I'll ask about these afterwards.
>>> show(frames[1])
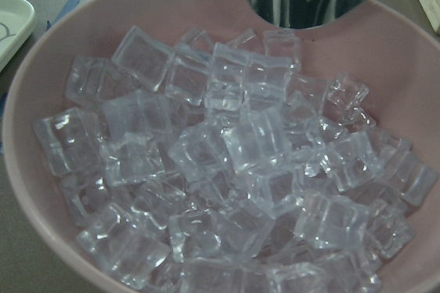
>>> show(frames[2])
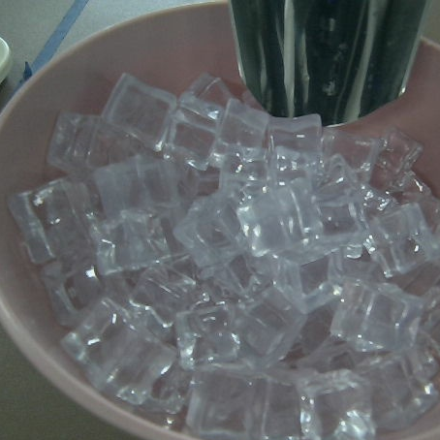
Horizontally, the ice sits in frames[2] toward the left.
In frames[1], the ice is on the left.
